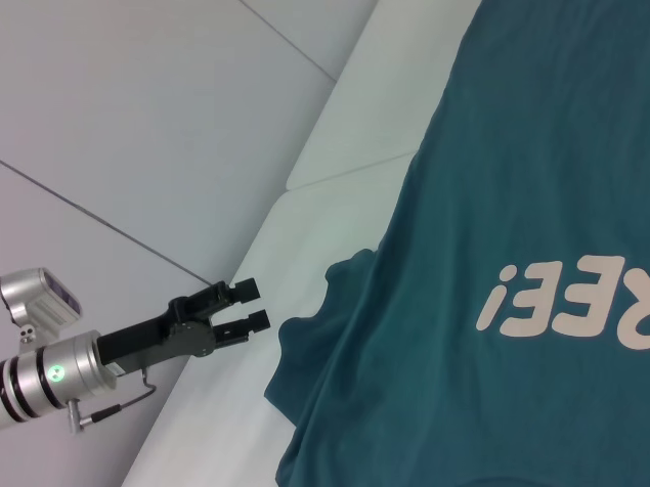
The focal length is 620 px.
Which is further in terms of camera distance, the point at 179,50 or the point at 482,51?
the point at 179,50

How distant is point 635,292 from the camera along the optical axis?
338 millimetres

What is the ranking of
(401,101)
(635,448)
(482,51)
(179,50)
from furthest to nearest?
(179,50)
(401,101)
(482,51)
(635,448)

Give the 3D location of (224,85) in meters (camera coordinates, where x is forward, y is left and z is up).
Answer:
(0.921, 0.148, 0.233)

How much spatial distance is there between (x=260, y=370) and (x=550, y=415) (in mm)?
374

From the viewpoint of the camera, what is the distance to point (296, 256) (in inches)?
29.45

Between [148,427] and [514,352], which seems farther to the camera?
[148,427]

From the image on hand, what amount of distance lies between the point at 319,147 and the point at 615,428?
25.51 inches

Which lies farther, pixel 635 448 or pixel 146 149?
pixel 146 149

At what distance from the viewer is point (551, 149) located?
0.47 metres

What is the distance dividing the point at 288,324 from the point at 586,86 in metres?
0.34

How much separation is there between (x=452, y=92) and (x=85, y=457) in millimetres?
655

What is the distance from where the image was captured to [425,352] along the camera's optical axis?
450 mm

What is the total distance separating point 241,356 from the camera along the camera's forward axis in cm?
72.0

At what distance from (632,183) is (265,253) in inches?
20.94

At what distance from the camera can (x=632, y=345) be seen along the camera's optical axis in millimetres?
323

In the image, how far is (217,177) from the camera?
3.002ft

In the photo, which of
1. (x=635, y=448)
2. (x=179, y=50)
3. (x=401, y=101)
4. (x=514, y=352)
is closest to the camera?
(x=635, y=448)

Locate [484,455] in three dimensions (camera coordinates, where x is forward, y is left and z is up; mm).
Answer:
(359, -92, -123)

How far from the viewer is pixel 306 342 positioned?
58.6 cm

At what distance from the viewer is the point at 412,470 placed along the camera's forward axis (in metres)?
0.40

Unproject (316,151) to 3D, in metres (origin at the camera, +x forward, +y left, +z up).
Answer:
(0.897, 0.012, 0.133)

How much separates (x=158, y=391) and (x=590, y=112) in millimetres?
667
